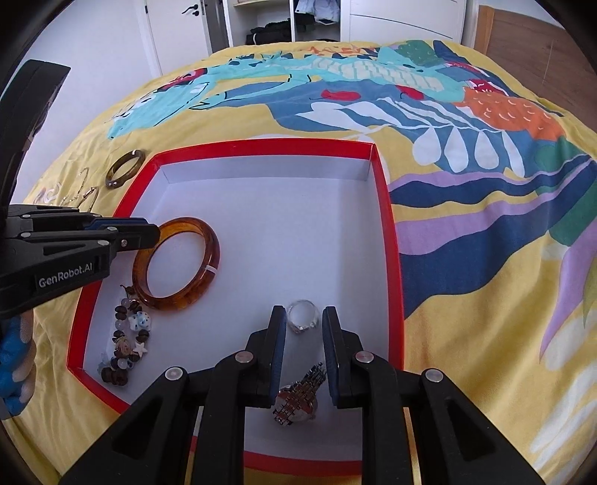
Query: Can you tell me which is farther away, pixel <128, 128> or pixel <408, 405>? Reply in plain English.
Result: Pixel <128, 128> is farther.
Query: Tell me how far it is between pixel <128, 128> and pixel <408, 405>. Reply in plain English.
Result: Looks like 59.9 cm.
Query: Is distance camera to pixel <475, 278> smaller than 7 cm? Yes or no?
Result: No.
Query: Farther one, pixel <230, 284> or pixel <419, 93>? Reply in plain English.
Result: Pixel <419, 93> is farther.
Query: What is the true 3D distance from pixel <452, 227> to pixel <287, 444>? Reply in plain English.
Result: My estimate is 19.0 cm.
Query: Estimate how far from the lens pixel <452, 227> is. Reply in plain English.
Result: The depth is 15.6 cm.
